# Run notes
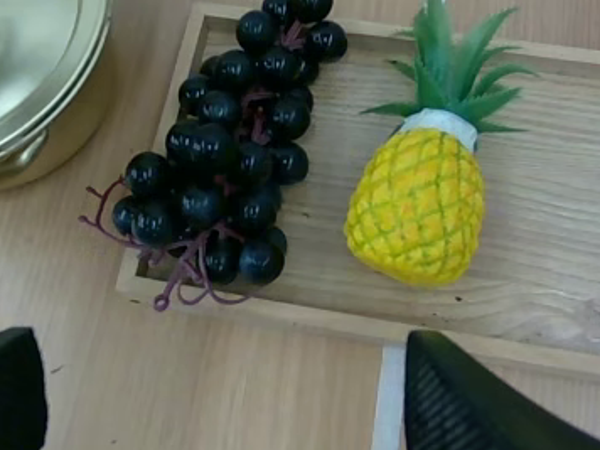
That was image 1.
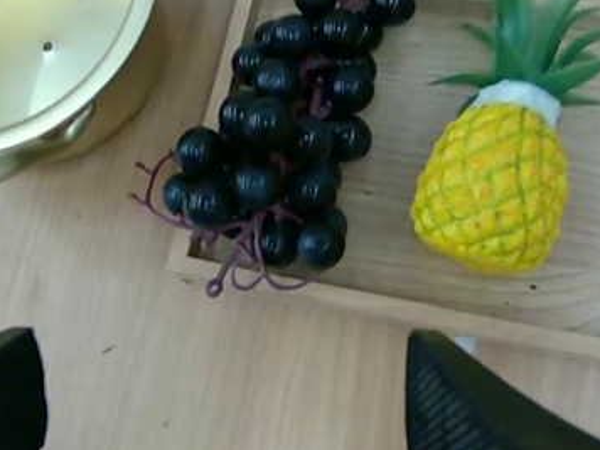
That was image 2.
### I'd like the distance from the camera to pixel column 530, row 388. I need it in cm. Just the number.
28.3

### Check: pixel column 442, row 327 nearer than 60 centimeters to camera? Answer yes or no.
Yes.

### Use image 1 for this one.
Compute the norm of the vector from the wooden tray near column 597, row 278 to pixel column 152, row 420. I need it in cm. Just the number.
21.9

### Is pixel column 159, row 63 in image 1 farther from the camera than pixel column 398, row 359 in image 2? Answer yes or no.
Yes.

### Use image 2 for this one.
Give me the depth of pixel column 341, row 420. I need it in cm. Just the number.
29.1

